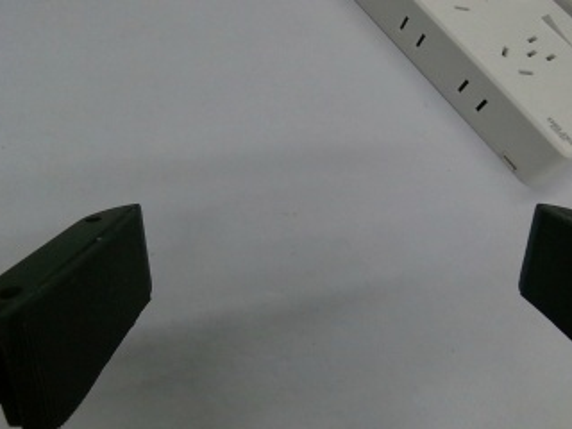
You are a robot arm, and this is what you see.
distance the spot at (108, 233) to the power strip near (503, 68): 176 mm.
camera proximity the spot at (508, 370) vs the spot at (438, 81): The spot at (508, 370).
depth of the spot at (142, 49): 165 mm.
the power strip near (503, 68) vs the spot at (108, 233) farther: The power strip near (503, 68).
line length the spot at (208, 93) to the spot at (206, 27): 38 mm.
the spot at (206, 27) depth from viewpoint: 177 mm.
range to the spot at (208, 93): 162 mm.
